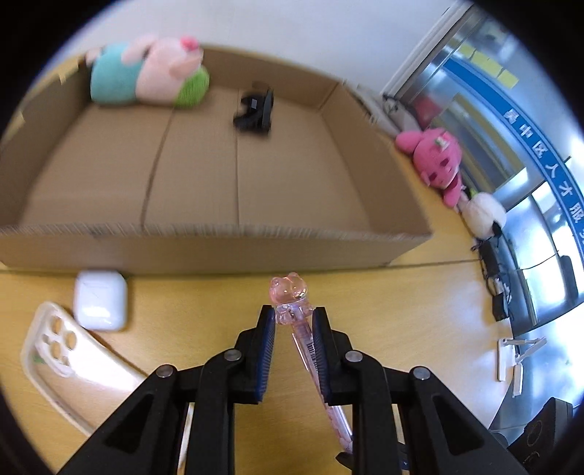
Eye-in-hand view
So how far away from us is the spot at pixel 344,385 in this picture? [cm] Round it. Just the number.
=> 6
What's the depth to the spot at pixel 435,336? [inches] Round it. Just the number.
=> 10
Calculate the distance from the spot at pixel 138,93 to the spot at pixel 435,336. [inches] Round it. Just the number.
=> 21
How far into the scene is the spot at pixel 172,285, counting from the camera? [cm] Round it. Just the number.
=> 16
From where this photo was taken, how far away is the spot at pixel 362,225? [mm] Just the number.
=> 270
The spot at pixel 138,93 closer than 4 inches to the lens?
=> nope
